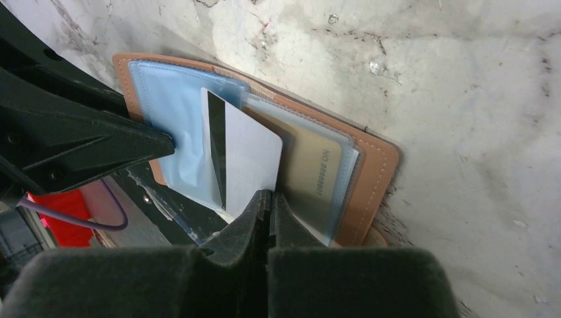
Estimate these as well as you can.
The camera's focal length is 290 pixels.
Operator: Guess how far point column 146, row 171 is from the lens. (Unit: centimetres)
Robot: 29.8 cm.
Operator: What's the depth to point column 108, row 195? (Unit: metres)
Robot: 0.466 m.
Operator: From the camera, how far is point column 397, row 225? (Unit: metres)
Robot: 0.118 m.
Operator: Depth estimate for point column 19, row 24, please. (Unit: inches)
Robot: 6.2 in.
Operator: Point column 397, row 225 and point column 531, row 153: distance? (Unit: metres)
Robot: 0.053 m.
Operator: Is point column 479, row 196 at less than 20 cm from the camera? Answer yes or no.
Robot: Yes.
